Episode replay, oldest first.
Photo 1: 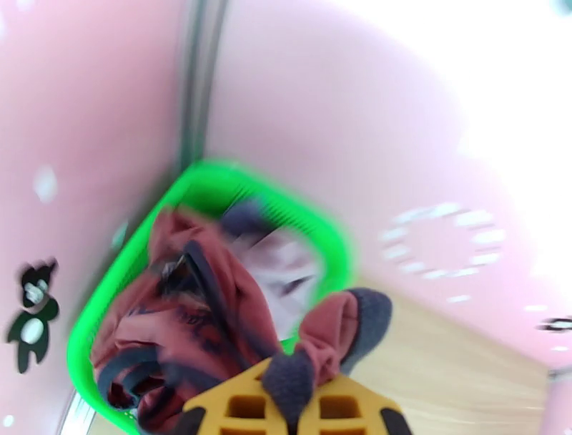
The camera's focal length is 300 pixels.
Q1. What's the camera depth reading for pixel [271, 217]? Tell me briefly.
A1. 42.8 cm.

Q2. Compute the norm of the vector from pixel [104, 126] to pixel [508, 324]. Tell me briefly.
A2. approx 73.8 cm

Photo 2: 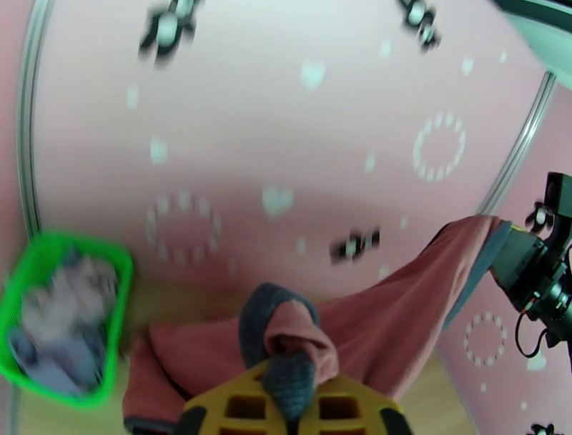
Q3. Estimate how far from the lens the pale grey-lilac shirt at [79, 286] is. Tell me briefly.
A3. Maybe 45.8 cm.

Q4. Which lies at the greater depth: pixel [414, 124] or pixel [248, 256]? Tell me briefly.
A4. Pixel [248, 256] is the farther one.

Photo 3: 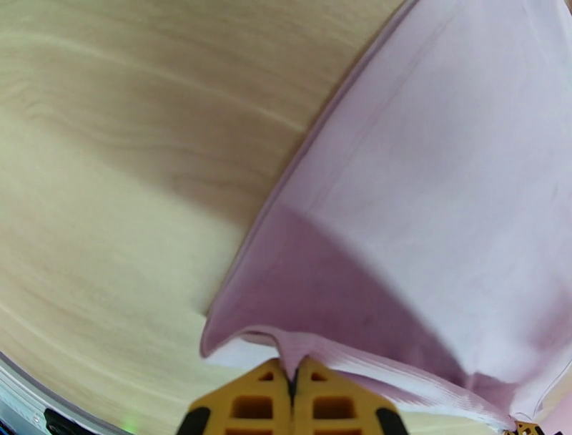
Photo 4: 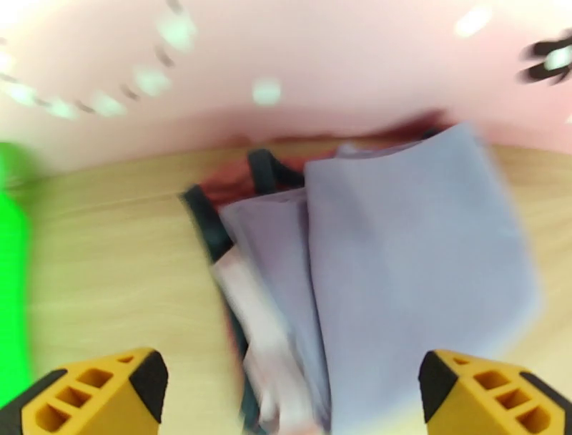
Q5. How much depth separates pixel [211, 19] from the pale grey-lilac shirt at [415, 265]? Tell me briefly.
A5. Roughly 6.6 cm farther from the camera.

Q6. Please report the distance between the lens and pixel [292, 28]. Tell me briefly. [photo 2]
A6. Pixel [292, 28] sits about 42.6 cm away.

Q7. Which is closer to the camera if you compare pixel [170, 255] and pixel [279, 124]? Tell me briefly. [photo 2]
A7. Looks like pixel [279, 124].

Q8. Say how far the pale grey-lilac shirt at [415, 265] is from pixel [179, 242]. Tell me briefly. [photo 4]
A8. About 19.3 cm, straight-line.

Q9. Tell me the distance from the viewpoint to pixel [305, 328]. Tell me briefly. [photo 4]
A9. I'd say 18.2 cm.

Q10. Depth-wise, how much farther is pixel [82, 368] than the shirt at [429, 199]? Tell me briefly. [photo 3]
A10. Approximately 2.3 cm.

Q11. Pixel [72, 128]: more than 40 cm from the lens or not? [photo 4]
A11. No.

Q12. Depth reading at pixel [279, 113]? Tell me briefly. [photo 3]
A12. About 11.1 cm from the camera.

